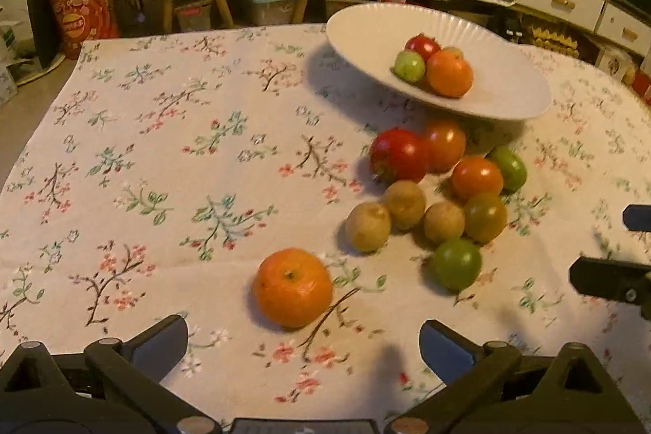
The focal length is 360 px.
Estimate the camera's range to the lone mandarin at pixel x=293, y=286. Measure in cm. 15.7
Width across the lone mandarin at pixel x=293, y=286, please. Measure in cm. 3.6
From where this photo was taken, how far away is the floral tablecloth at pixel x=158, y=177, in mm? 225
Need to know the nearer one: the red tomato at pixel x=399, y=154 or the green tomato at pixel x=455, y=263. green tomato
